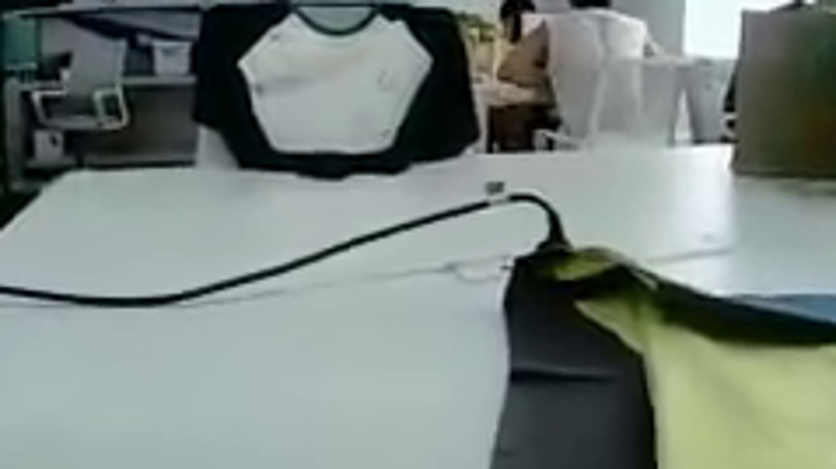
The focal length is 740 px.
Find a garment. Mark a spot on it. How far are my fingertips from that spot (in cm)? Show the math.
Where the fingertips would meet: pixel (470, 458), depth: about 12.4 cm
Garment: pixel (316, 96), depth: about 118.5 cm
Ahead = object depth - fingertip depth = 118.5 - 12.4 = 106.1 cm
Right of the fingertips: about -27.4 cm
Down from the fingertips: about -17.9 cm
Total distance = sqrt(ahead^2 + right^2 + down^2) = sqrt(106.1^2 + (-27.4)^2 + (-17.9)^2) = 111.0 cm
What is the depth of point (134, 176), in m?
0.998
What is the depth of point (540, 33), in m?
3.120
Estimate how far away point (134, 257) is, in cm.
61.4
